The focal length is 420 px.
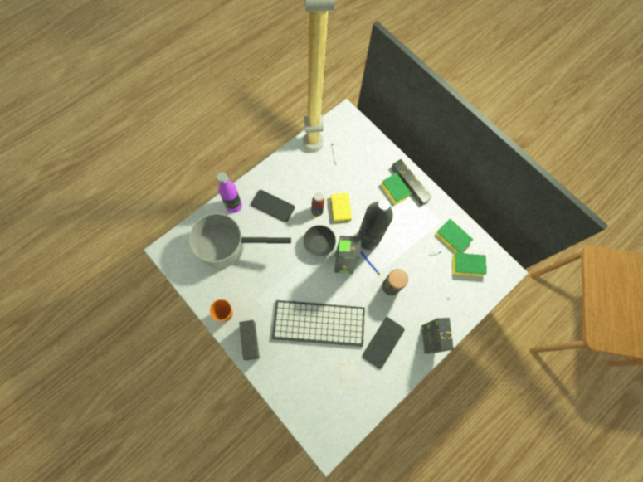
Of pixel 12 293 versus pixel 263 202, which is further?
pixel 12 293

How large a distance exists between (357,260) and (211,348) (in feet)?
3.477

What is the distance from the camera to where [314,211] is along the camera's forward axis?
149.7cm

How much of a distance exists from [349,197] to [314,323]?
0.477 metres

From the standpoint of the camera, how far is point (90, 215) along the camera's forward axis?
2214 mm

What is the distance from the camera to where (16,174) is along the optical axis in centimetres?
226.9

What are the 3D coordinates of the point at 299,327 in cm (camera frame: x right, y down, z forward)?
(-7.1, 28.4, 139.7)

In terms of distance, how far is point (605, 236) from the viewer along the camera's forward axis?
89.91 inches

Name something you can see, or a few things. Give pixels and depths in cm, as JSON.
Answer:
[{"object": "phone", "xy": [273, 206], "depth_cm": 153.2}, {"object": "sponge", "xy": [341, 207], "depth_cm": 151.9}, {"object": "block", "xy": [249, 340], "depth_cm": 132.2}]

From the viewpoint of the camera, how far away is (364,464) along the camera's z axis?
6.231 ft

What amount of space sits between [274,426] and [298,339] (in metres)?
0.773

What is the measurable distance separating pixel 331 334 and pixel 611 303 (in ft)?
3.849

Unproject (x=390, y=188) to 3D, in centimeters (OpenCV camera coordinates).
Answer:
(25.0, -19.0, 154.2)

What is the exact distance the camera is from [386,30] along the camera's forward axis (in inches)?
55.79

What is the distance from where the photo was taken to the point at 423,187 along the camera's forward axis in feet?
5.064

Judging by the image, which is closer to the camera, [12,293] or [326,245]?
[326,245]

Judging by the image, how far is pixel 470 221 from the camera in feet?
5.091
